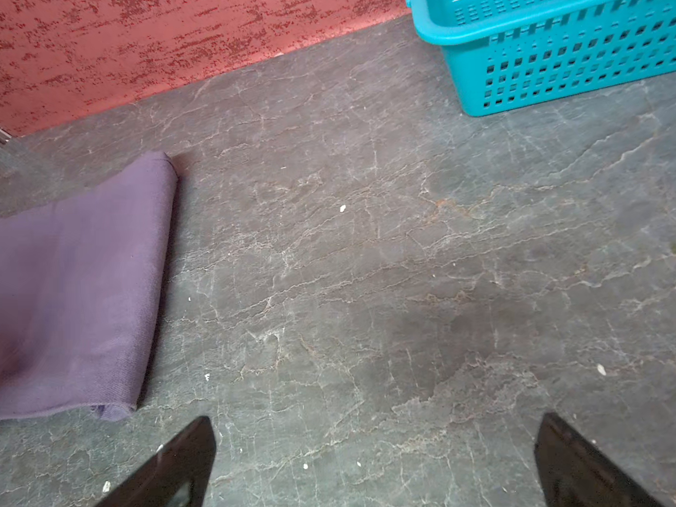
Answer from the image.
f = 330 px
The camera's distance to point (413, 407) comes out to 22.2 cm.
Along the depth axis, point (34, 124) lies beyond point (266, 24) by 18.0 cm.
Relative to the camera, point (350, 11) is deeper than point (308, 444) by 22.6 cm.
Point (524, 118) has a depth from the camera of 29.3 cm.
